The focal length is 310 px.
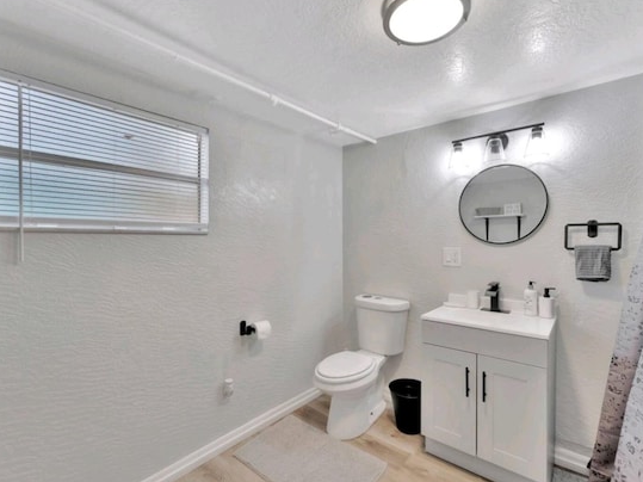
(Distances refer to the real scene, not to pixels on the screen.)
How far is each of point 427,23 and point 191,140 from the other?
54.0 inches

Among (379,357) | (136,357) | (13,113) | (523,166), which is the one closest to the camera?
(13,113)

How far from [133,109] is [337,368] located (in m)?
1.90

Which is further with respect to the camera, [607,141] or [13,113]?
[607,141]

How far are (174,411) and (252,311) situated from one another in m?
0.69

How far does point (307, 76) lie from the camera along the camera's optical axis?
1.68 m

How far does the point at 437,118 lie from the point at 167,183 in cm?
181

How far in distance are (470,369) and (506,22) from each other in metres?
1.65

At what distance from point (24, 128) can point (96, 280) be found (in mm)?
689

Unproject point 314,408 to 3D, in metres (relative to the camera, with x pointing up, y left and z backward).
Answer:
(-1.30, 0.05, -2.42)

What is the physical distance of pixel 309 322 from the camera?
254 centimetres

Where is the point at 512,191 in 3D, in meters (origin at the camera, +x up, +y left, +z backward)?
(0.31, -1.22, -1.97)

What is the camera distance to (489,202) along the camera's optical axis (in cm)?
205

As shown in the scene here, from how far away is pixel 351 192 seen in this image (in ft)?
9.12

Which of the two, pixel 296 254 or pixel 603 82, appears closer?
pixel 603 82

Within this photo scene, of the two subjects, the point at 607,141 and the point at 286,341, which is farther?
the point at 286,341

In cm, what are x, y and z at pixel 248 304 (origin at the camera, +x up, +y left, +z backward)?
(-43, 48, -212)

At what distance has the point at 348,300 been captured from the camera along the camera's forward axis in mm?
2802

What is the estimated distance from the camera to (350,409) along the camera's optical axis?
2082 mm

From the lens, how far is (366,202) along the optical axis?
2674mm

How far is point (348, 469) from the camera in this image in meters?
1.78

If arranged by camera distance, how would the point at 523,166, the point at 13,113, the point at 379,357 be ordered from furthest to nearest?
the point at 379,357, the point at 523,166, the point at 13,113

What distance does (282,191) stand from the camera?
235 centimetres
